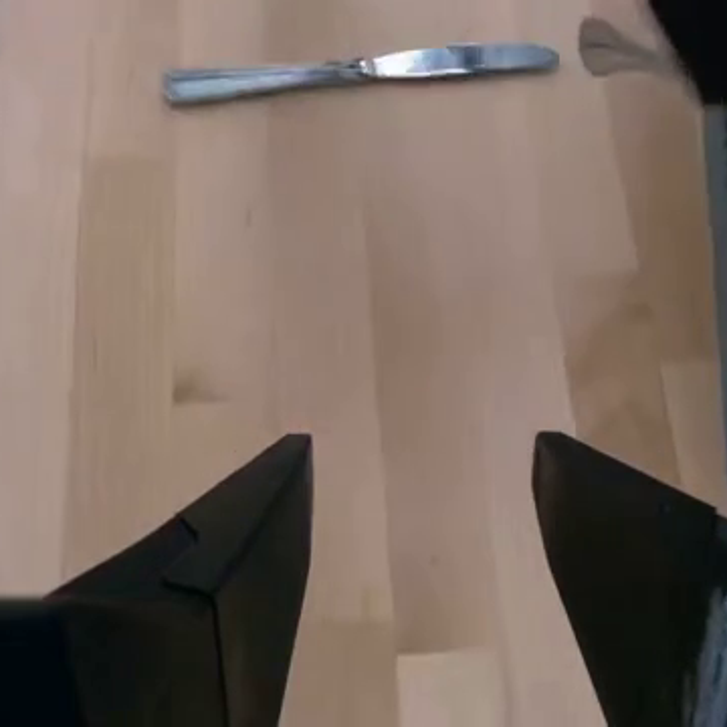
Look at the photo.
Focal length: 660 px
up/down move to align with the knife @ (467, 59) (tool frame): up by 3 inches
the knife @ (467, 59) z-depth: 14 inches
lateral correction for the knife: right
